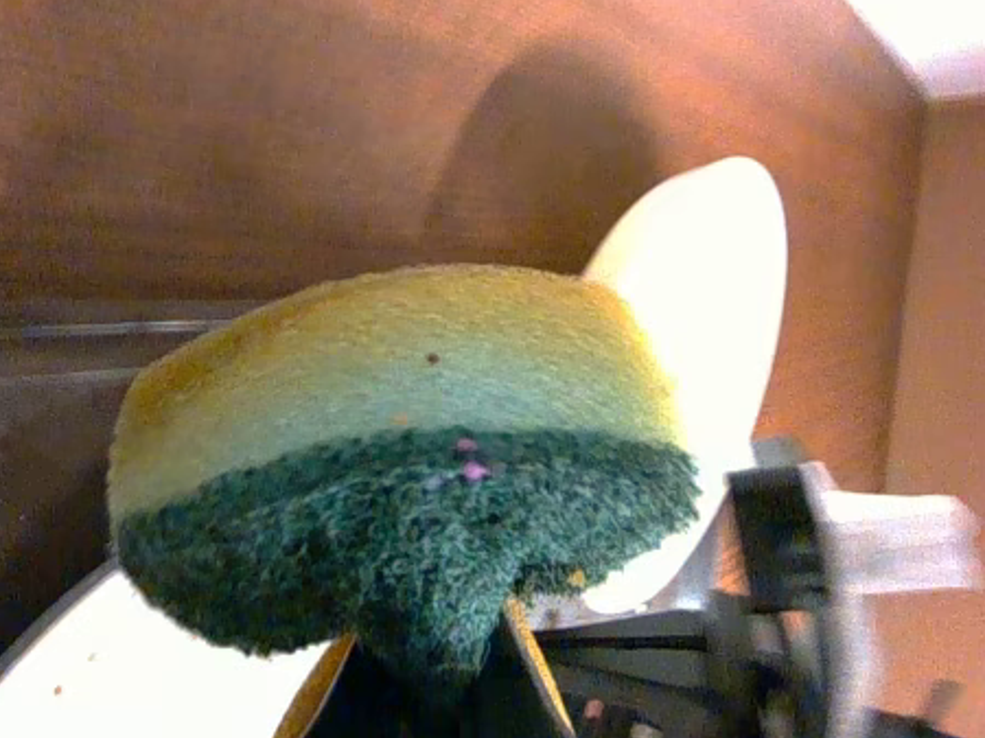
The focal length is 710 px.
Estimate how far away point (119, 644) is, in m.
0.146
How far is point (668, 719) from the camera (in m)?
0.206
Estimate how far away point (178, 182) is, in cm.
14.8
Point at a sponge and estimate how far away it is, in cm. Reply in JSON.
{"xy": [401, 458], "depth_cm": 6.4}
